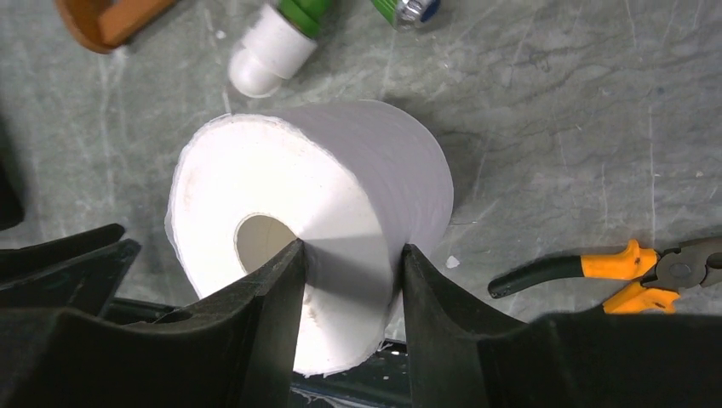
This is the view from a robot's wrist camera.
- distant one of the spot at pixel (346, 286), the spot at pixel (528, 193): the spot at pixel (528, 193)
- depth reading for the spot at pixel (311, 95): 27 cm
- the spot at pixel (301, 229) distance to camera: 14 cm
- the spot at pixel (238, 391) depth (from camera): 7 cm
- lens-to-spot at pixel (689, 256) distance: 19 cm
